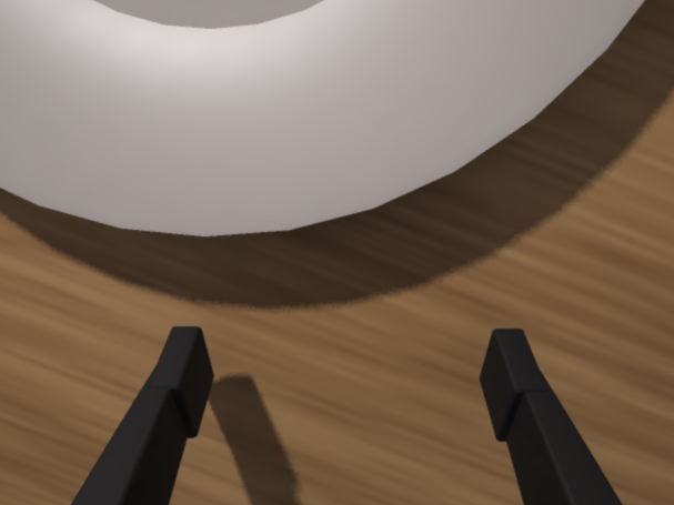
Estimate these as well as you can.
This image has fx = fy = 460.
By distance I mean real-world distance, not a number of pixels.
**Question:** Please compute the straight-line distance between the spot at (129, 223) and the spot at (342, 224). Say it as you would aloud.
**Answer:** five centimetres

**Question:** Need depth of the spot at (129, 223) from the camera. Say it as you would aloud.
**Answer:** eleven centimetres

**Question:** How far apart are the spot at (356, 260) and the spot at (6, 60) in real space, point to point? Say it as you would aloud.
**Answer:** ten centimetres

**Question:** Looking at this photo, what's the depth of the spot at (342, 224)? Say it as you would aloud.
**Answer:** twelve centimetres

